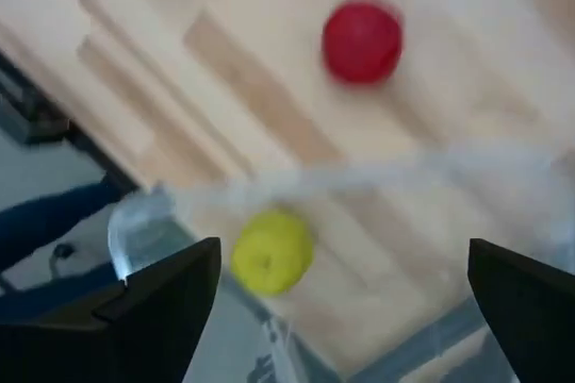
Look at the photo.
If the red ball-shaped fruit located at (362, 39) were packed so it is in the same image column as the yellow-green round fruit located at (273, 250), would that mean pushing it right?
no
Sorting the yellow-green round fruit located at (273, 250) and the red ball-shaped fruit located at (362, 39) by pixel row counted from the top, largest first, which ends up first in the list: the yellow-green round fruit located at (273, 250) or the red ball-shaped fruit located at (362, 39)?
the yellow-green round fruit
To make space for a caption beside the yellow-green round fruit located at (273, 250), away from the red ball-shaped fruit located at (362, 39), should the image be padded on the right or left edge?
left
